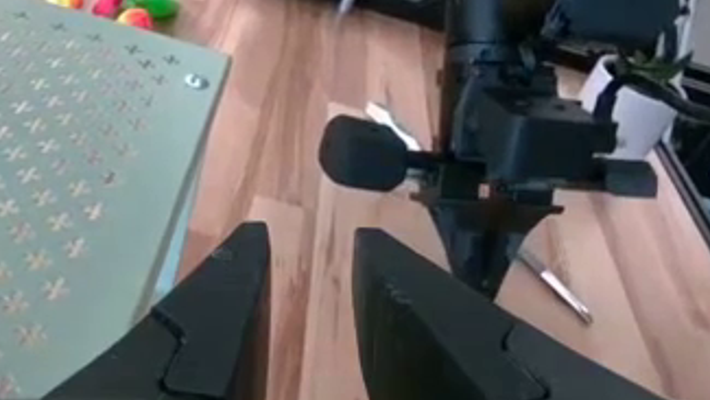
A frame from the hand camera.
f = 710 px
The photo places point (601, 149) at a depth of 37 cm.
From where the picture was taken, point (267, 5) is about 69 cm away.
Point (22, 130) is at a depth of 22 cm.
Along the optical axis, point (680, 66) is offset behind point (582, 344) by 16 cm.
